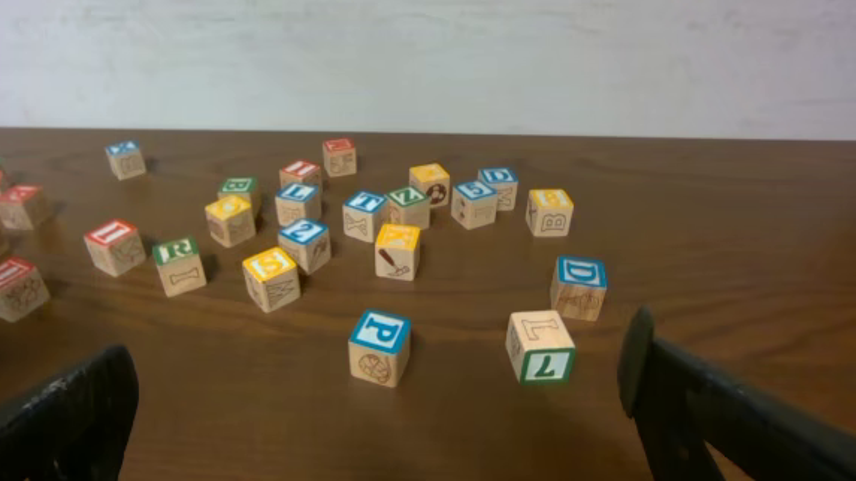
How far do the fingertips need to slide left or right to match up with the yellow-topped cube at (399, 236)?
Answer: Right by 18 millimeters
sideways offset the block at (380, 344) vs gripper
Answer: Right by 3 millimeters
Given the gripper's current pointing direction, how far ahead of the fingertips is the yellow-faced cube at (269, 266)?
Answer: 226 millimeters
how far is the block at (380, 344) in front of gripper along the direction its pointing
Answer: 153 millimeters
Still short of the yellow-topped cube at (399, 236) after the jaws advance 400 millimeters straight ahead? Write 1 for yes and 0 for no.
Answer: 0
Q: lateral offset of the yellow-faced cube at (269, 266) from the end effector's fingertips.
Answer: Left by 75 millimeters
